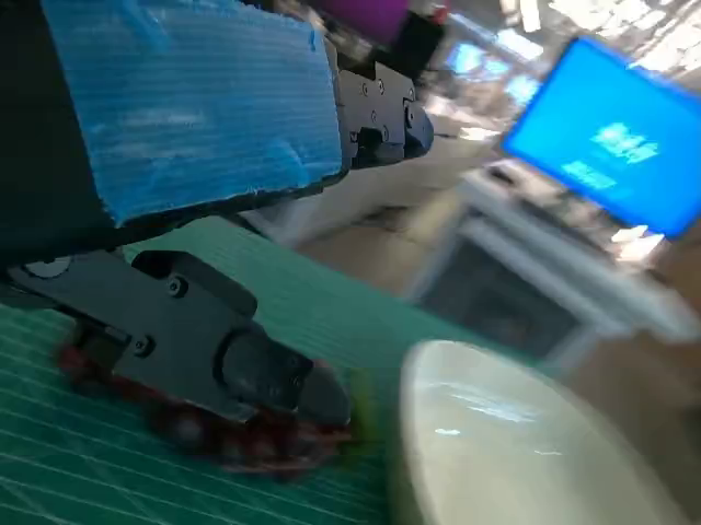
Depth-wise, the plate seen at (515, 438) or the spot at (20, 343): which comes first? the spot at (20, 343)
